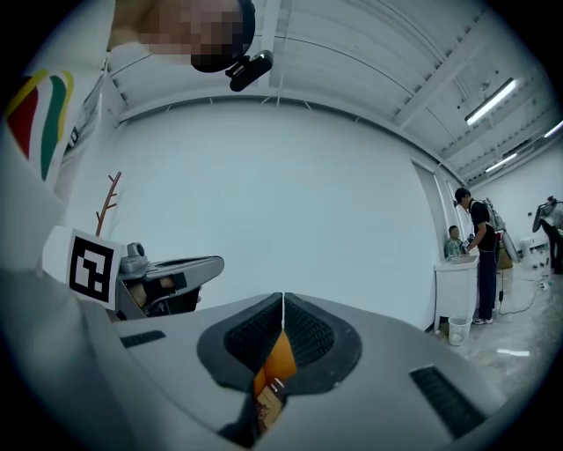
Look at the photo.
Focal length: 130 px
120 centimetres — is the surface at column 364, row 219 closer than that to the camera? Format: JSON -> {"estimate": true}
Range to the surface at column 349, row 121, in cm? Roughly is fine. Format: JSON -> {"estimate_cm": 133}
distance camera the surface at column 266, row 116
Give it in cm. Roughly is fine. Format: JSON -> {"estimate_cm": 111}
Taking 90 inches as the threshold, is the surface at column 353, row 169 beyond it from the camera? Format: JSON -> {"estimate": false}
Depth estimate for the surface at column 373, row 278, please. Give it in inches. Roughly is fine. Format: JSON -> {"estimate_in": 34}
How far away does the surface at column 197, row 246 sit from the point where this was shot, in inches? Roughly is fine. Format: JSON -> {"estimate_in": 28}
